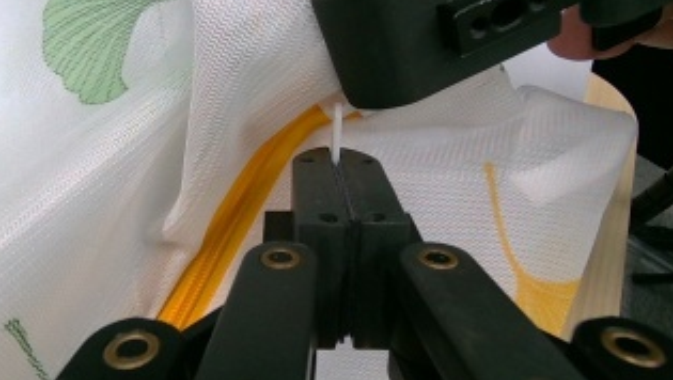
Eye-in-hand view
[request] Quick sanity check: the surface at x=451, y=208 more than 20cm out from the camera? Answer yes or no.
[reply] No
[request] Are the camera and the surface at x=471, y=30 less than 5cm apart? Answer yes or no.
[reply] No
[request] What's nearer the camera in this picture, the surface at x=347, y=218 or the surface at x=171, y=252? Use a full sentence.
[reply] Of the surface at x=171, y=252 and the surface at x=347, y=218, the one nearer the lens is the surface at x=347, y=218.
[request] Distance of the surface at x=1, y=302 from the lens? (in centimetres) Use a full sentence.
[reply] From the viewpoint of this photo, the surface at x=1, y=302 is 10.2cm away.
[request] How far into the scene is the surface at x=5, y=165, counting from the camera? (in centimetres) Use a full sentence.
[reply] The camera sees the surface at x=5, y=165 at a depth of 11.5cm.
